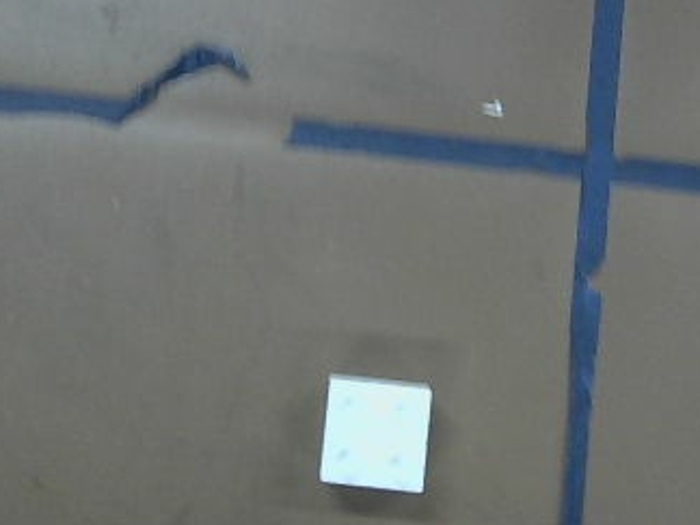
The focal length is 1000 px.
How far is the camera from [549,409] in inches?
12.88

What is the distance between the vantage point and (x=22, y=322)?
0.333m

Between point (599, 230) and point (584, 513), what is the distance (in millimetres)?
93

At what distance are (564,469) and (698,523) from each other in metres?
0.046

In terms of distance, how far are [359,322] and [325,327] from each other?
1.2 cm

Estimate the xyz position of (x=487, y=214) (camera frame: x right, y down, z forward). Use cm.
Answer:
(4.6, -1.6, 33.7)

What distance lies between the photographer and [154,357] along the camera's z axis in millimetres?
331

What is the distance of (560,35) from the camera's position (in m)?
0.346

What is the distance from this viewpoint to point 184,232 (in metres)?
0.337

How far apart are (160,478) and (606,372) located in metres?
0.149

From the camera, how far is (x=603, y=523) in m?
0.322

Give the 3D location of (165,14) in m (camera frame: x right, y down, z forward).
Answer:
(-0.064, -0.086, 0.348)

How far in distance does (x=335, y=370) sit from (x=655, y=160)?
12.8 centimetres

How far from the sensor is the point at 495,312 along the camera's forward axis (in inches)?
13.07

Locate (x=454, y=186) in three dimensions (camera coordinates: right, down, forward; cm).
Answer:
(3.5, -2.5, 33.9)

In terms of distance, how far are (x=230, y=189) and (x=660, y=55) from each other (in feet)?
0.501

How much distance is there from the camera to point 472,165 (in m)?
0.339

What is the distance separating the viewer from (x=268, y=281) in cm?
33.4
